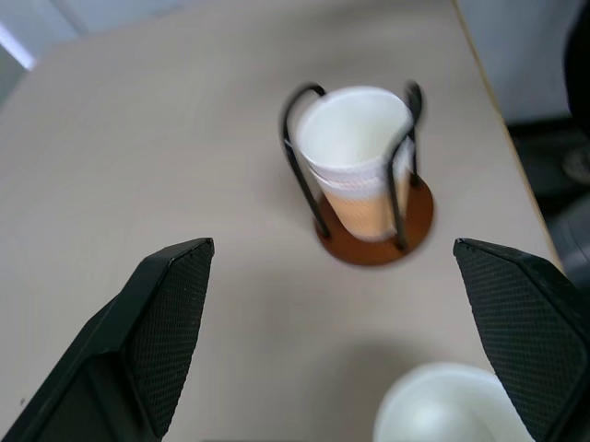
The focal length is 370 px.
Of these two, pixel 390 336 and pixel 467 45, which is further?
pixel 467 45

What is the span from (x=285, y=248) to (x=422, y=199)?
12.7cm

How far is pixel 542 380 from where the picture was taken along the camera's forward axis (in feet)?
0.223

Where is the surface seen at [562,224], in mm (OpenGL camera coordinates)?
(396, -2, -528)

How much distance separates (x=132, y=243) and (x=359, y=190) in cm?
27.6

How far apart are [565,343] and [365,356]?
21.8 centimetres

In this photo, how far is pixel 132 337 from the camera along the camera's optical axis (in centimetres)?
6.0

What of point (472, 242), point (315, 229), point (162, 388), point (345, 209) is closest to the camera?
point (162, 388)

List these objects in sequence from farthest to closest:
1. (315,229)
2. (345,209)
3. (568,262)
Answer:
1. (568,262)
2. (315,229)
3. (345,209)

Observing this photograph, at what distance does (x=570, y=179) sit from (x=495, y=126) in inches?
32.87

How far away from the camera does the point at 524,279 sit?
0.073m

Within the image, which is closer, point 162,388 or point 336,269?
point 162,388

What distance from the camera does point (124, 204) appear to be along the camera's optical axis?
1.407 feet

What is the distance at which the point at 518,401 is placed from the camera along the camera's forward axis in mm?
76

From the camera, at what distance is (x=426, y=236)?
0.293m

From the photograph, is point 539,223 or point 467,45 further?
point 467,45

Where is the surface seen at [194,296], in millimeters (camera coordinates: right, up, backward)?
(-25, -18, -90)

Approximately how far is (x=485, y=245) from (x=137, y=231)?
380 millimetres

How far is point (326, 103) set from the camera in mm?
253

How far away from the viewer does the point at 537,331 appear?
69mm

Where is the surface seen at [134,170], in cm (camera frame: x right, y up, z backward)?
(-20.3, 6.6, -45.6)

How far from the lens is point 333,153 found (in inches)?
10.81
